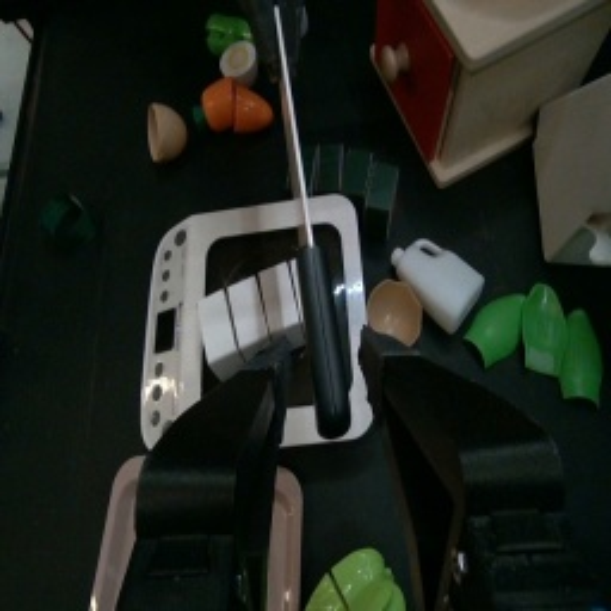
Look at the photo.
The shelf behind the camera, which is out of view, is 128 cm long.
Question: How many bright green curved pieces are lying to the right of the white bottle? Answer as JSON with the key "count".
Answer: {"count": 3}

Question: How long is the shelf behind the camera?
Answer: 128 cm

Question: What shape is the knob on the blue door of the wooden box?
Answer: Round, but the door is red.

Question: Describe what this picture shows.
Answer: A black gripper is over a dark surface with a black-handled knife, a white-framed device with buttons, a white bottle, toy food pieces and a wooden box.

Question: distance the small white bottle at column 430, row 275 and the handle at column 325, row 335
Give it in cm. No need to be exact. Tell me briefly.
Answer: Estimated: 17 centimeters.

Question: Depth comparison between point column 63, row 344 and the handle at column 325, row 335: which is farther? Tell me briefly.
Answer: My answer is point column 63, row 344.

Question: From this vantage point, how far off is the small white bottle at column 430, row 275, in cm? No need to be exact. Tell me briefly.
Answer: Maybe 29 centimeters.

